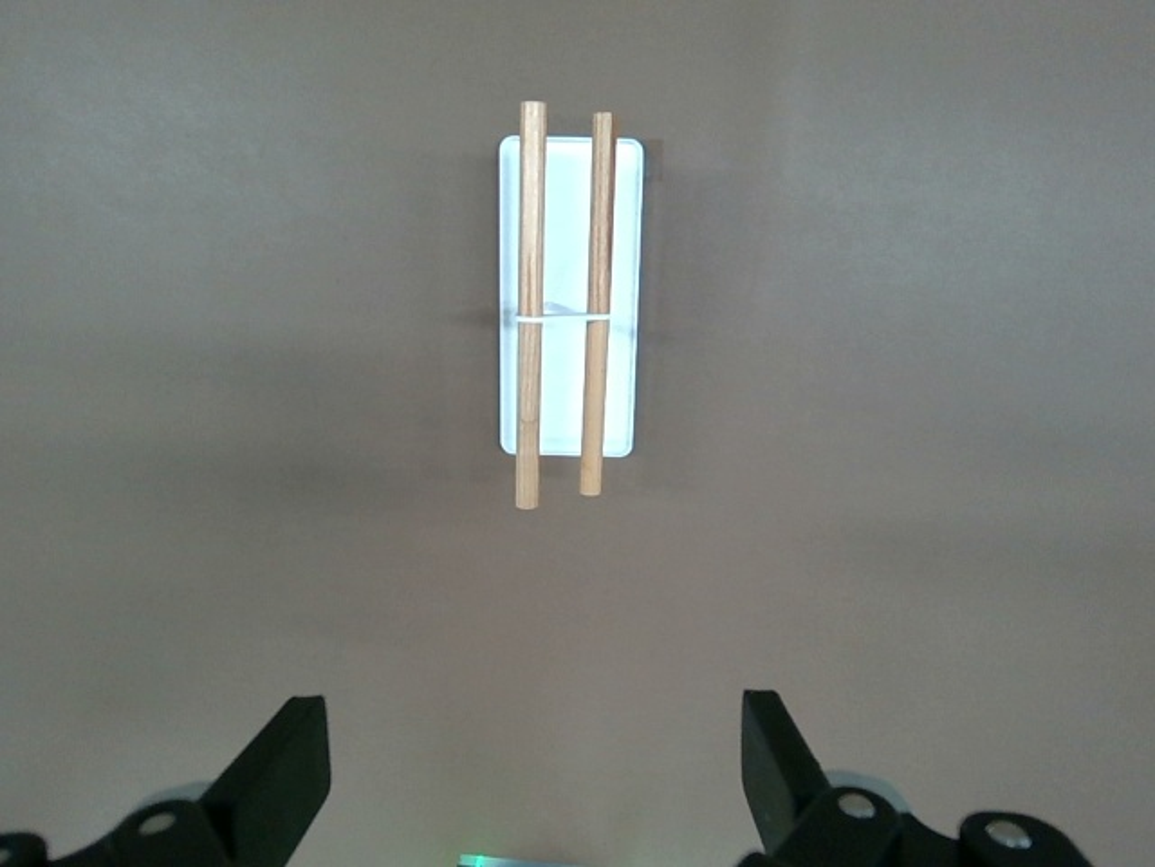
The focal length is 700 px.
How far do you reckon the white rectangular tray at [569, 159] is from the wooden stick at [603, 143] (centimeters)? About 10.3 centimetres
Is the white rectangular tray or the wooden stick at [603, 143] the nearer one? The wooden stick
